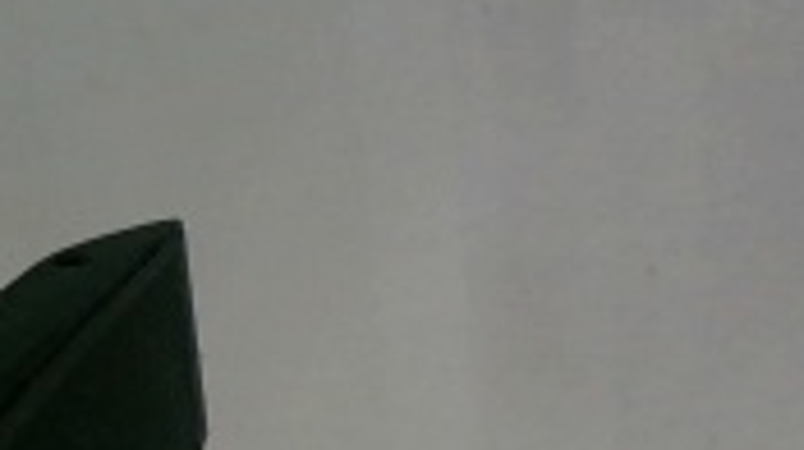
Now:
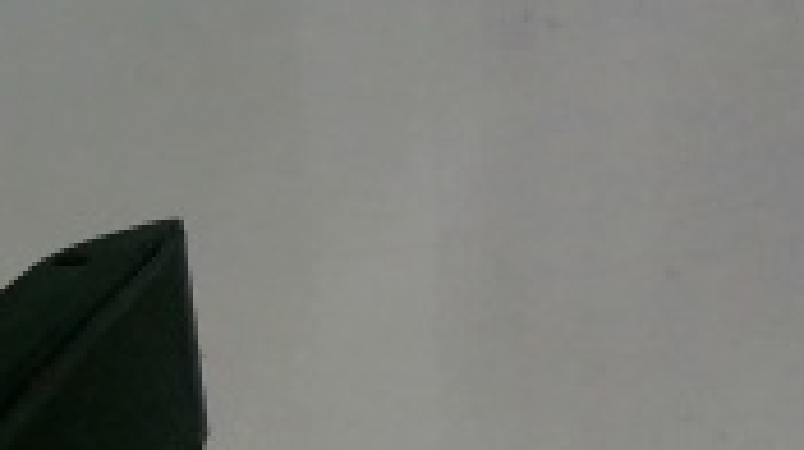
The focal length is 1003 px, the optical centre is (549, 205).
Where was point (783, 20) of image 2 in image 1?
[756, 1]
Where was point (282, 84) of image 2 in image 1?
[238, 85]
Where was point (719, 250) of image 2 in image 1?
[699, 245]
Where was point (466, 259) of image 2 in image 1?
[436, 260]
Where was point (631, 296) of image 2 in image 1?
[610, 295]
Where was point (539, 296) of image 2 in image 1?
[514, 297]
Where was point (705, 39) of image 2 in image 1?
[674, 23]
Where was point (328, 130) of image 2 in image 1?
[287, 131]
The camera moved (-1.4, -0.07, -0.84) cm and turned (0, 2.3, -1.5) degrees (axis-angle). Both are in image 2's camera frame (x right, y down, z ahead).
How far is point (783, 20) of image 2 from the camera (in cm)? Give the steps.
In image 1: (756, 1)
Lens distortion: small
Corrected for the turn = (756, 1) rotated by (0, -2.3, 1.5) degrees = (720, 7)
Shift in x = 720 - 783 = -63 px
Pixels from centre = 720 - 549 = 171 px
Depth = (focal length * move right - pixels from centre * move ahead) / shift = (1003 * (-1.4) - 171 * (-0.84)) / (-63) = (-1404.2 - (-143.64)) / (-63) = -1260.56 / (-63) = 20.0 cm
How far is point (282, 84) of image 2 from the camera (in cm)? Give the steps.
In image 1: (238, 85)
Lens distortion: small
Corrected for the turn = (238, 85) rotated by (0, -2.3, 1.5) degrees = (197, 75)
Shift in x = 197 - 282 = -85 px
Pixels from centre = 197 - 549 = -352 px
Depth = (focal length * move right - pixels from centre * move ahead) / shift = (1003 * (-1.4) - (-352) * (-0.84)) / (-85) = (-1404.2 - 295.68) / (-85) = -1699.88 / (-85) = 20.0 cm
